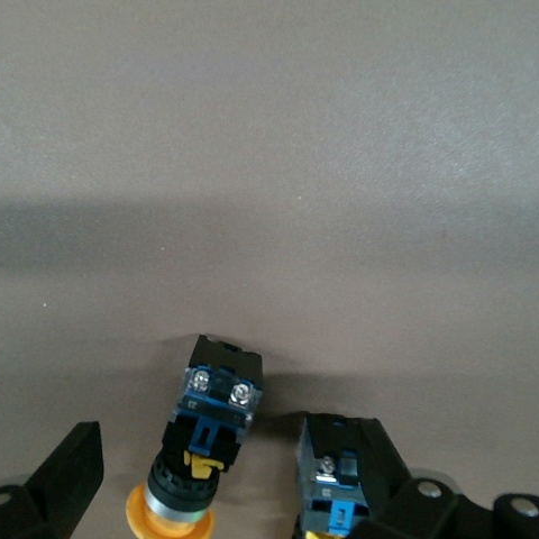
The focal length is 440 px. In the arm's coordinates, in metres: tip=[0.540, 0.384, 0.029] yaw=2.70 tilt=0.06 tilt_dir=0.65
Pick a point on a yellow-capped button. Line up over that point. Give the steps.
Yellow-capped button: at (201, 450)
Going straight down, the gripper lands at: (230, 429)
Gap right in the image ≈ -0.009 m
Gap up in the image ≈ -0.002 m
Image right, in the arm's axes = (cos(yaw), sin(yaw)) = (cos(2.70), sin(2.70)) = (-0.904, 0.427)
Image up, in the arm's axes = (-sin(yaw), cos(yaw)) = (-0.427, -0.904)
Move = gap right × image right + gap up × image up = -0.009 × (-0.904, 0.427) + (-0.002) × (-0.427, -0.904) = (0.009, -0.002) m
Goal = tip + move = (0.540, 0.384) + (0.009, -0.002) = (0.549, 0.382) m
Length of the move = √(0.009² + (-0.002)²) = 0.009 m
Lined up to begin with (within 0.02 m)? 0.009 < 0.02, so yes
